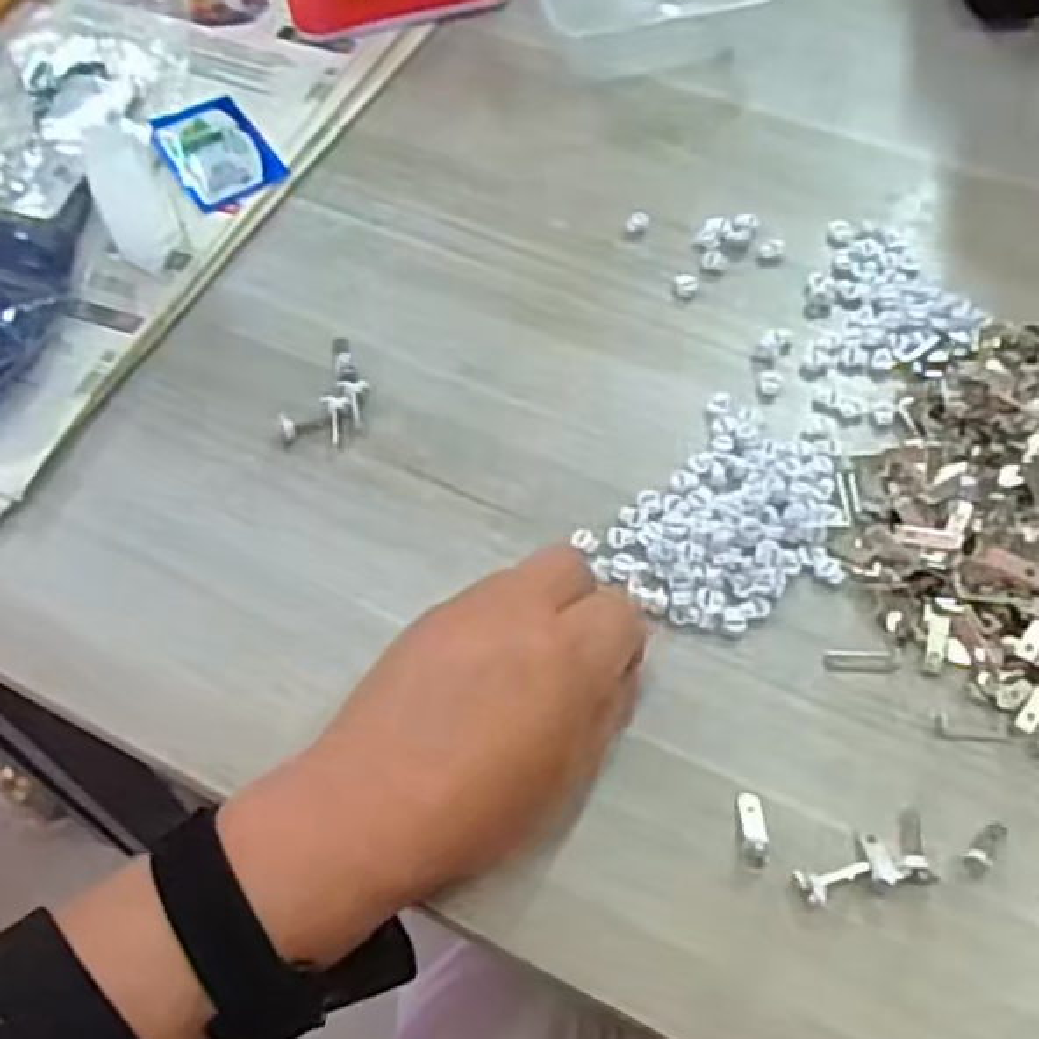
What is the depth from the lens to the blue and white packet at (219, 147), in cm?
51.7
